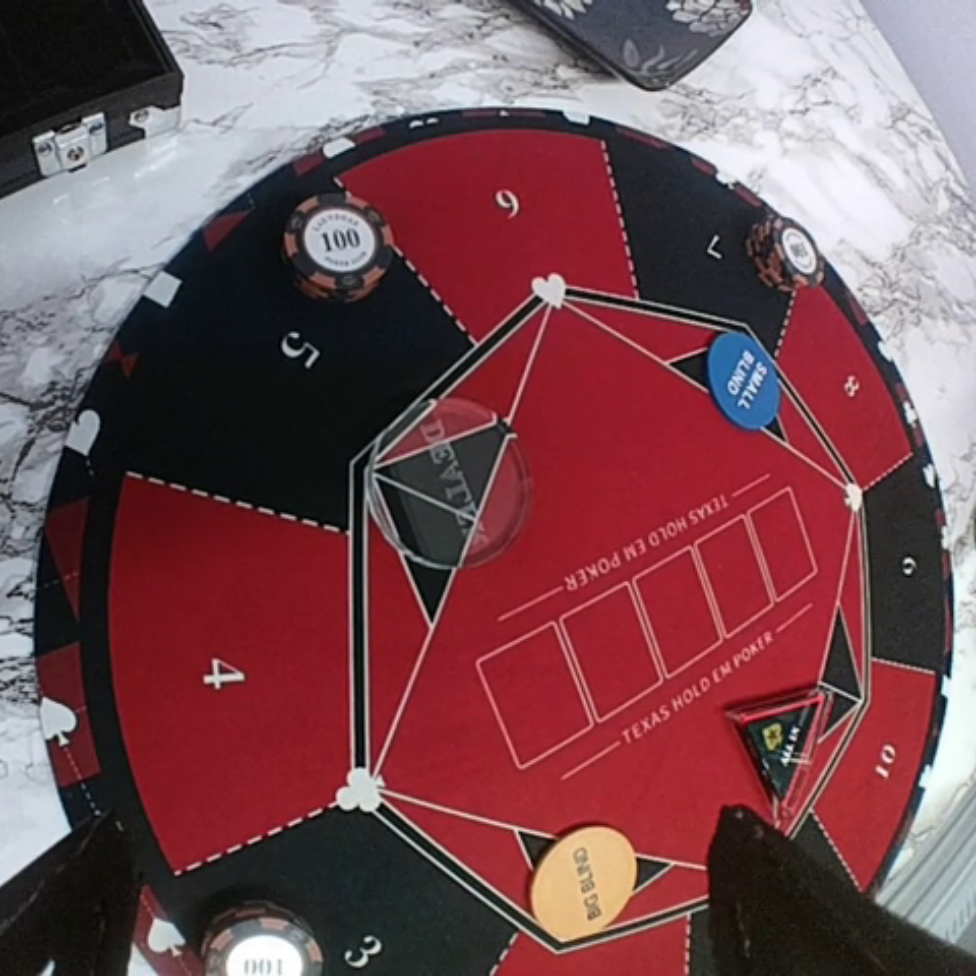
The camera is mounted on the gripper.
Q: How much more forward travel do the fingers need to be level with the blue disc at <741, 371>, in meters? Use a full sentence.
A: For the fingertips to be even with the blue disc at <741, 371>, the arm must advance 0.235m.
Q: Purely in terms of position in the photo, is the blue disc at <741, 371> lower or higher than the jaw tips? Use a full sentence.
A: In the photo, the blue disc at <741, 371> appears higher than the jaw tips.
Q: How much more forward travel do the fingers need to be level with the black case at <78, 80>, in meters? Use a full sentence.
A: For the fingertips to be even with the black case at <78, 80>, the arm must advance 0.182m.
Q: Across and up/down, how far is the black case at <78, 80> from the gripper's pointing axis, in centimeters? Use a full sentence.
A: The in-plane displacement from the gripper axis to the black case at <78, 80> amounts to 12.4cm to the left and 14.5cm up.
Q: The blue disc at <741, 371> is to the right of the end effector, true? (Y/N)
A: Y
